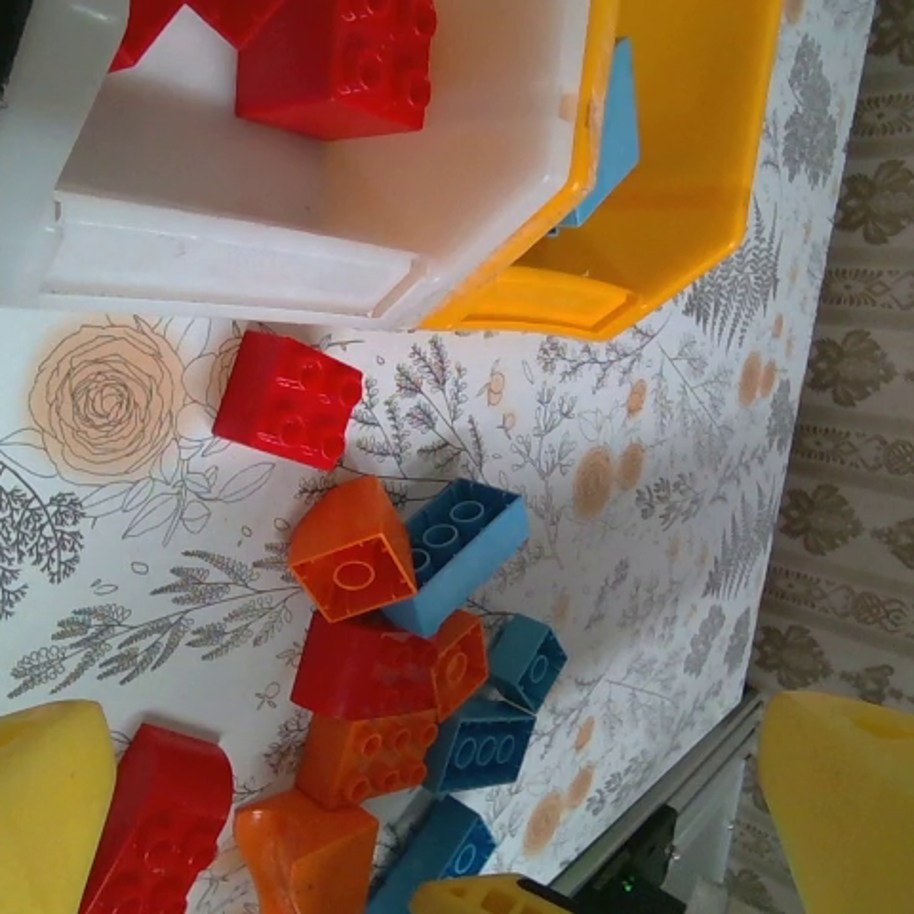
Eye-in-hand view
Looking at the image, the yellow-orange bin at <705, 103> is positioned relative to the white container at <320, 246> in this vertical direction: up.
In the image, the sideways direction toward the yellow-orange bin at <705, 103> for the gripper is right.
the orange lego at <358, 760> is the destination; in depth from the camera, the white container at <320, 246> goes farther
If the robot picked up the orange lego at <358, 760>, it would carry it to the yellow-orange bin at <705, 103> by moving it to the right in the frame.
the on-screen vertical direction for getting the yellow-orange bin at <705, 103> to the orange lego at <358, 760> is down
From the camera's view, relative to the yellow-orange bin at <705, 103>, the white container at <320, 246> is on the left.
